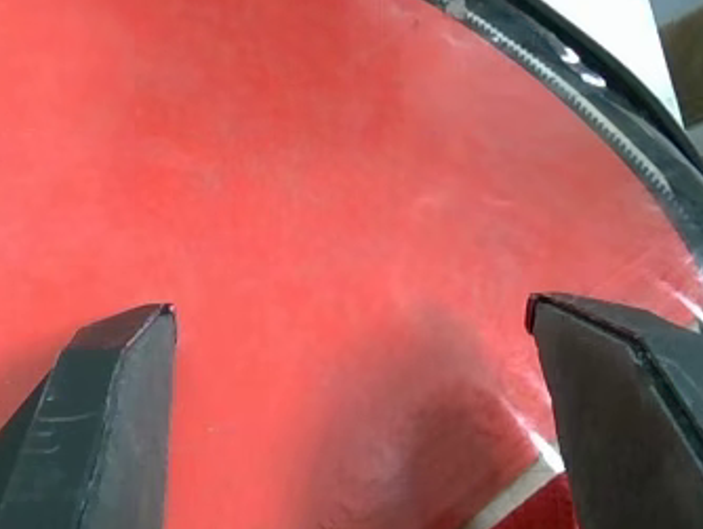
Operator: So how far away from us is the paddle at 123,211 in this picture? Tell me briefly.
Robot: Roughly 5 inches from the viewpoint.
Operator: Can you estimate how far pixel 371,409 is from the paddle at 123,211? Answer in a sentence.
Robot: My estimate is 2 inches.
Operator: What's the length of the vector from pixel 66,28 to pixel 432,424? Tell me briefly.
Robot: Just about 4 inches.
